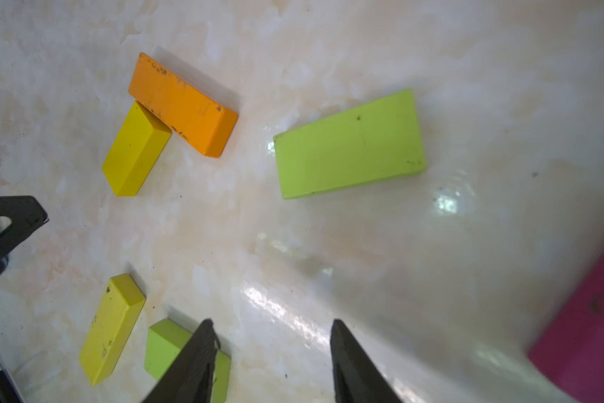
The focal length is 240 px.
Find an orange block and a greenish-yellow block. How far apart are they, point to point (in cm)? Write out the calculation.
Orange block: pixel (202, 120), depth ≈ 13.4 cm
Greenish-yellow block: pixel (362, 145), depth ≈ 9.7 cm
Gap across the image ≈ 8.0 cm
Depth gap = 13.4 − 9.7 = 3.7 cm
Straight-line distance = √(gap across the image² + depth gap²) = √(8.0² + 3.7²) = 8.8 cm
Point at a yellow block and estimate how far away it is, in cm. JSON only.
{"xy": [123, 301], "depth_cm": 17.2}
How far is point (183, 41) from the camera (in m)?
0.161
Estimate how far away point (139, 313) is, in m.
0.184
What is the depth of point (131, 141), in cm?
16.3
